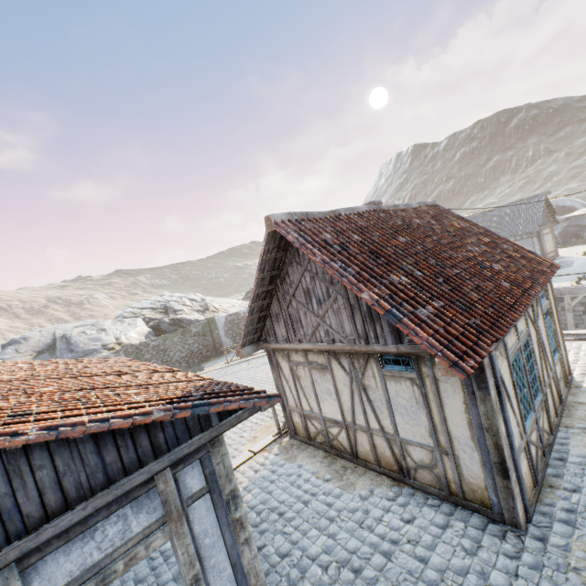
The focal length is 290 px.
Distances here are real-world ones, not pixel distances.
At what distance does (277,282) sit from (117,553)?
5309 mm

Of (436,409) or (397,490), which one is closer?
(436,409)

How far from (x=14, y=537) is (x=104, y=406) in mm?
1306

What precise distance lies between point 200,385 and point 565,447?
7347 millimetres

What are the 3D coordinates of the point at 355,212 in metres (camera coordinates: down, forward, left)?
(-2.05, 7.50, -1.61)

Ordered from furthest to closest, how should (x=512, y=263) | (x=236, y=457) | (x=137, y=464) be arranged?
1. (x=236, y=457)
2. (x=512, y=263)
3. (x=137, y=464)

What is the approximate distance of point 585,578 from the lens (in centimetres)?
381

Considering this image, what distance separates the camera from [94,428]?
2986 millimetres

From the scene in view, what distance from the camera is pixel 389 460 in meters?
6.28

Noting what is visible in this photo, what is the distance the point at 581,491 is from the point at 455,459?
208 cm

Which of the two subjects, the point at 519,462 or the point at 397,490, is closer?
the point at 519,462

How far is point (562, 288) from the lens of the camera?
55.1 ft

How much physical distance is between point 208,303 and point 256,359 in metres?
16.1

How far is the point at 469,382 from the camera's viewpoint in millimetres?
4617

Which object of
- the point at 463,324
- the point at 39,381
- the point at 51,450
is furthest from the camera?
the point at 39,381

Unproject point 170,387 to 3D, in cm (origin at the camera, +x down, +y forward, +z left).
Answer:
(162, 501, 209)

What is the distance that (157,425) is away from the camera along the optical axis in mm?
3465

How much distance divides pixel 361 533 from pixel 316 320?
3996 millimetres

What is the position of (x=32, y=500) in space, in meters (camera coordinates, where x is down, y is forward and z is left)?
(1.93, 2.73, 2.43)

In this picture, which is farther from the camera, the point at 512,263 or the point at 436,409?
the point at 512,263

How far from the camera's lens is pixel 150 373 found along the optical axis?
24.4 feet

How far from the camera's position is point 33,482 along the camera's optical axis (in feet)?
9.02

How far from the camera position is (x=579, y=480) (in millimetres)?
5160
